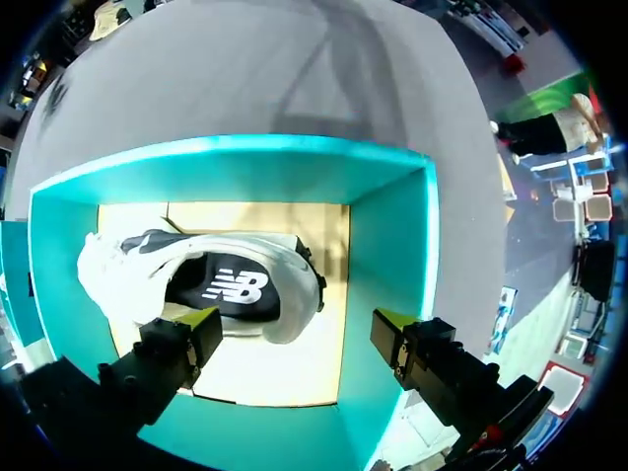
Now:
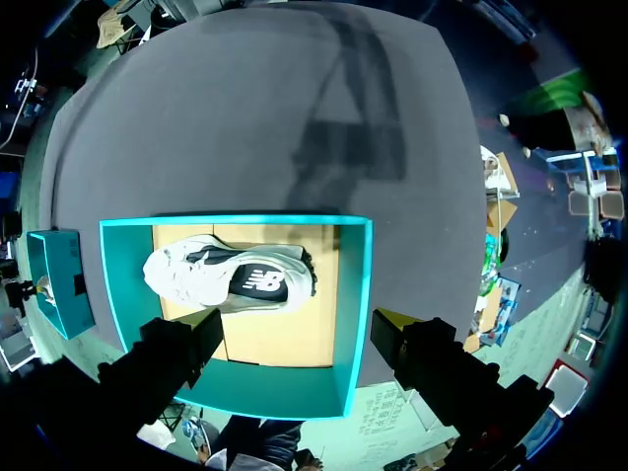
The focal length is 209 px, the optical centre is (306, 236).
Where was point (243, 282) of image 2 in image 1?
[202, 289]
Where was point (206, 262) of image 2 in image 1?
[142, 249]
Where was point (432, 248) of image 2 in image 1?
[459, 242]
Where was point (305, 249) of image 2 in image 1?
[300, 239]
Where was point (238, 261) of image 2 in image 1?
[186, 247]
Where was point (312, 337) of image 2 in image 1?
[308, 368]
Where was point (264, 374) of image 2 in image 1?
[243, 416]
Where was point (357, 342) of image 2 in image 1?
hidden
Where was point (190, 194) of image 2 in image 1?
hidden
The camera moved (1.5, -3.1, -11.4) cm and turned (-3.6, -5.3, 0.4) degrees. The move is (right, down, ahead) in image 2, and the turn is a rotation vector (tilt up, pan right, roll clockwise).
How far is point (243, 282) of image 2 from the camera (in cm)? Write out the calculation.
In image 1: (202, 289)
Lens distortion: too large to triangulate
Depth by eye ~ 28.6 cm
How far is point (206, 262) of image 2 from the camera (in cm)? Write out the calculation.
In image 1: (142, 249)
Lens distortion: too large to triangulate
Depth by eye ~ 25.3 cm
